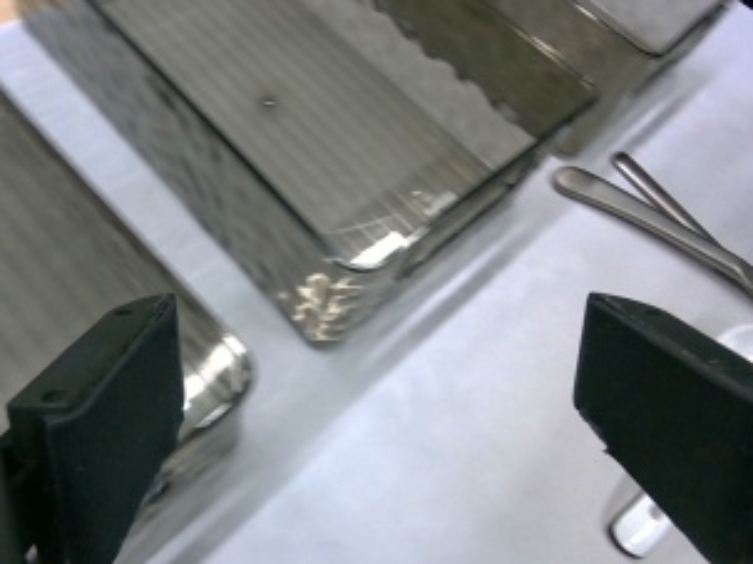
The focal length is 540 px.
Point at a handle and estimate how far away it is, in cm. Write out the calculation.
Pixel: (577, 182)
Endpoints: (555, 173), (741, 266)
Size in pixels = √((741 - 555)² + (266 - 173)²) = 208 px
True size ≈ 11.3 cm
Distance = focal length × true size / size in pixels = 540 × 11.3 / 208 = 29.3 cm
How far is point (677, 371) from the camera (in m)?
0.07
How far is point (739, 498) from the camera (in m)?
0.07
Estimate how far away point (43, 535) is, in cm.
6.5
